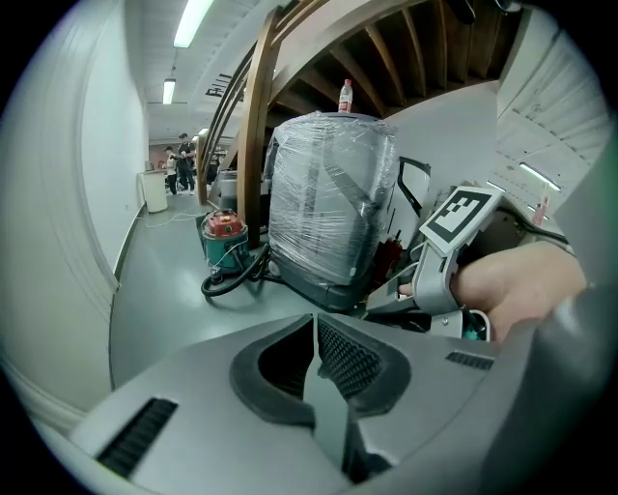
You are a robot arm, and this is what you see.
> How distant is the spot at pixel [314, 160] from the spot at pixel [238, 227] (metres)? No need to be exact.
0.65
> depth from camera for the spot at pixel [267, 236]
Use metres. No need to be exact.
1.56
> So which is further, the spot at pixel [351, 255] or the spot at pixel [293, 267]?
spot at pixel [293, 267]
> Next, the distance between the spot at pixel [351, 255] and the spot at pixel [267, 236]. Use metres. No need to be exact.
1.10
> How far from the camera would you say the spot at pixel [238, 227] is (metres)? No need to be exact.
0.92
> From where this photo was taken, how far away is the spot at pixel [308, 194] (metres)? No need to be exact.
0.69
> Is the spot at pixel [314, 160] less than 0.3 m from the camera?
Nope
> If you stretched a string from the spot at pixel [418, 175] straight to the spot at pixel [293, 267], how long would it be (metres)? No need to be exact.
1.29
